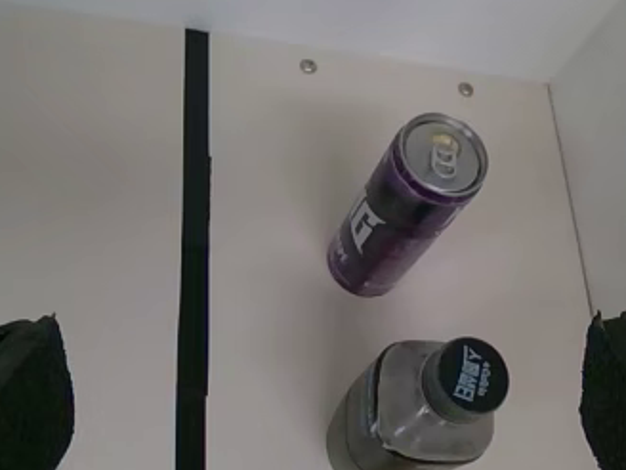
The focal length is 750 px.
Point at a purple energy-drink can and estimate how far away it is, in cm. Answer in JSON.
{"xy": [428, 174], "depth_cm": 41.7}
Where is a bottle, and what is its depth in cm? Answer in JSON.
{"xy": [415, 417], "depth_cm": 37.8}
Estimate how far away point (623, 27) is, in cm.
59.1
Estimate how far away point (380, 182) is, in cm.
43.9
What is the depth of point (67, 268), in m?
0.484
